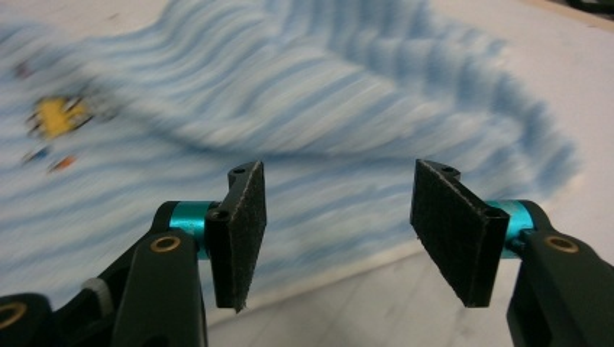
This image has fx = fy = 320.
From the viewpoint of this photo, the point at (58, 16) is 23.7 cm away.
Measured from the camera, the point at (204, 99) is 19.0 cm away.
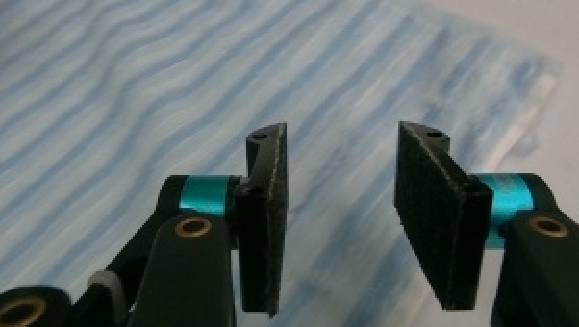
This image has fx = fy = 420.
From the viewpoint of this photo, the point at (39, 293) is 5.8 cm away.
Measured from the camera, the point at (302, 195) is 15.2 cm away.
